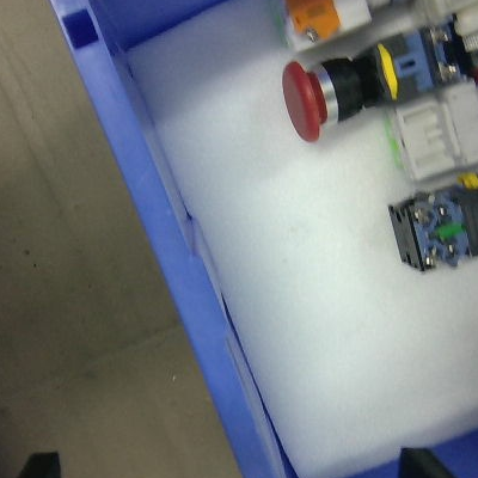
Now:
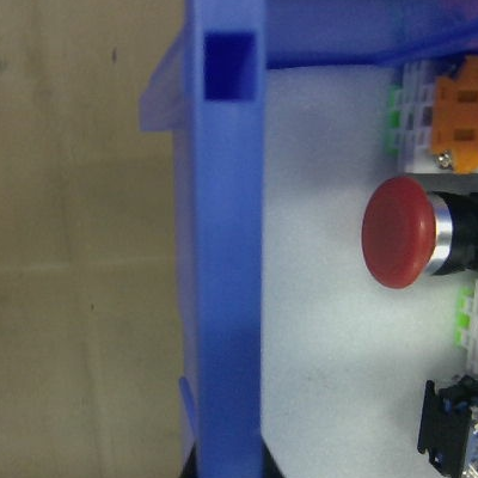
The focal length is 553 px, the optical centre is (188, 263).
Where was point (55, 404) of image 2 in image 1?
out of view
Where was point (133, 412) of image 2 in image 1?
out of view
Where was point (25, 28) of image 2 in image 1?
out of view
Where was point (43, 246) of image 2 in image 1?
out of view
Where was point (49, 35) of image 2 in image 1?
out of view
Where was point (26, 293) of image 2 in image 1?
out of view
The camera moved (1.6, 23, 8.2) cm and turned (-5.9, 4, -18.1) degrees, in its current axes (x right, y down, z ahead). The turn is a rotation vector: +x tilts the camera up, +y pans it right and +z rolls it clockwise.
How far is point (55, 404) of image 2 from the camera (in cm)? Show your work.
Match in image 1: out of view, so can't triangulate
Estimated depth ≈ 34.0 cm
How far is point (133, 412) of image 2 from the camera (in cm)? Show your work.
Match in image 1: out of view, so can't triangulate
Estimated depth ≈ 34.2 cm
